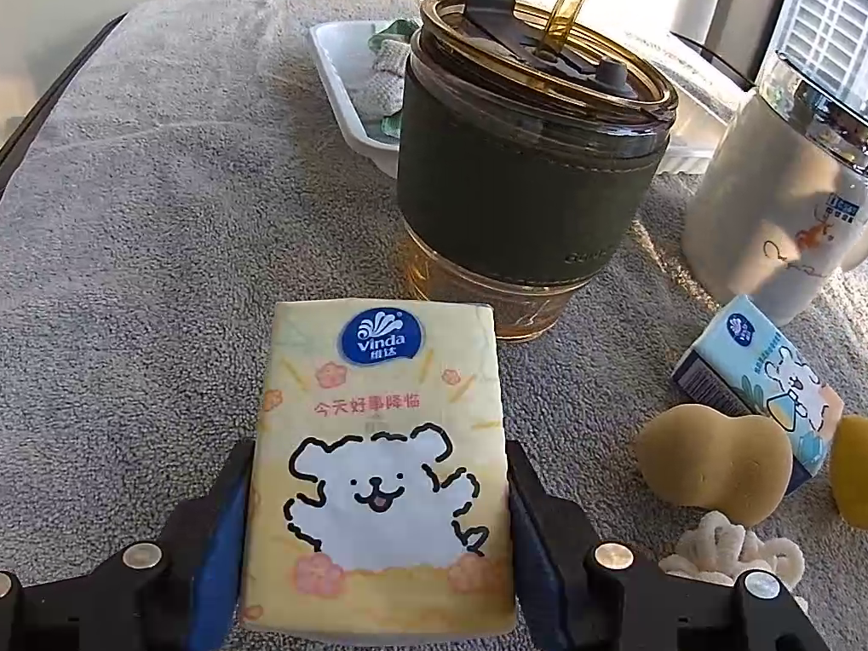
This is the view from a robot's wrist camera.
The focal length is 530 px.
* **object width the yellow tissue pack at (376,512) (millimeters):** 50
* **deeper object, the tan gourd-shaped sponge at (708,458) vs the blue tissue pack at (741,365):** blue tissue pack
